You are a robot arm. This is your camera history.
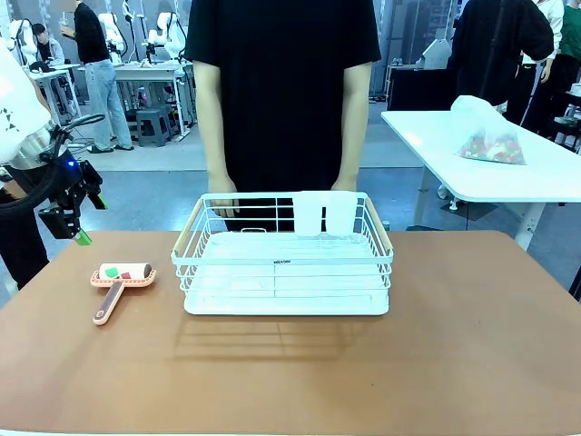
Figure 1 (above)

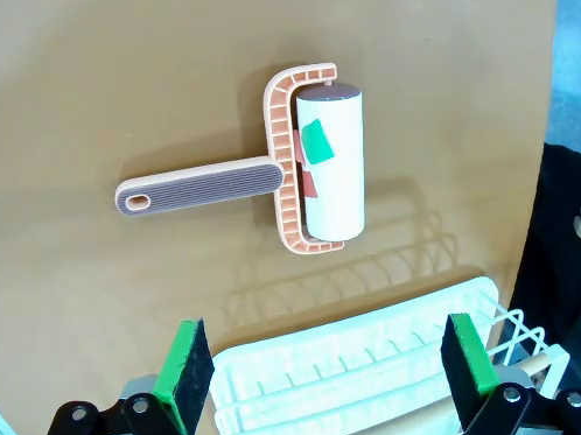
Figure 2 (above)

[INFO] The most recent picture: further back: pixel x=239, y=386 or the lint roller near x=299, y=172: pixel x=239, y=386
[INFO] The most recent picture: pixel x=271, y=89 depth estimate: 258mm
